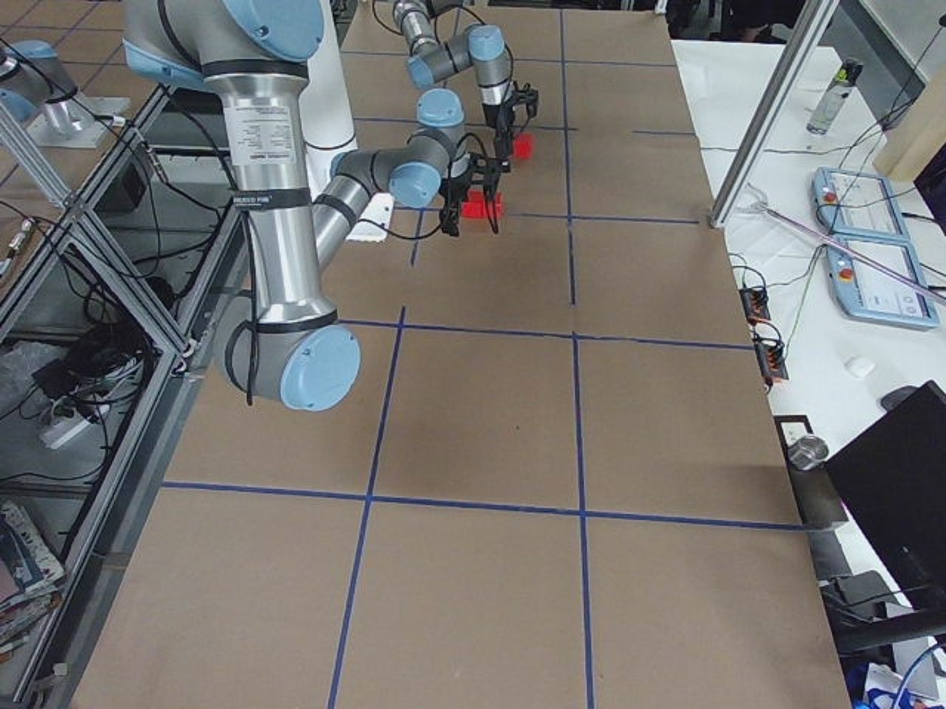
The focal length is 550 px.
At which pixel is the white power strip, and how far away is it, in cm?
(65, 430), 187.7 cm
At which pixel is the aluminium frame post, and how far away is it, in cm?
(809, 33), 103.1 cm
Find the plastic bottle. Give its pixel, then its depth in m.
(846, 79), 1.720 m
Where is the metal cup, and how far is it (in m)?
(804, 451), 1.085 m
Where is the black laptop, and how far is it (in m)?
(890, 474), 0.858 m
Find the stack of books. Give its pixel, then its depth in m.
(31, 576), 1.533 m
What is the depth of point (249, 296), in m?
0.80
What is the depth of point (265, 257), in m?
0.66
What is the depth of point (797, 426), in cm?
114.9
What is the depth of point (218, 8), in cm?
56.0
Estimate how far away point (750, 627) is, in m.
0.90
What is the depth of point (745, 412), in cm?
112.6
